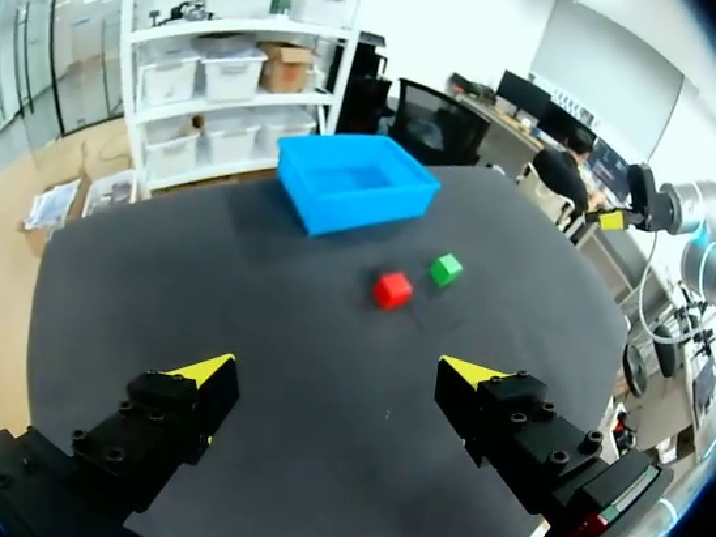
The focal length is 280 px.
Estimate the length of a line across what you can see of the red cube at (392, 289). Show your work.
Real size ~ 5.0 cm
Endpoints: (372, 297), (410, 284)
Size in pixels = sqrt((410 - 372)**2 + (297 - 284)**2) = 40 px
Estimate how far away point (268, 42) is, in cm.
116.3
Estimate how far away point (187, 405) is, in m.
0.066
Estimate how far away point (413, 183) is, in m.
0.466
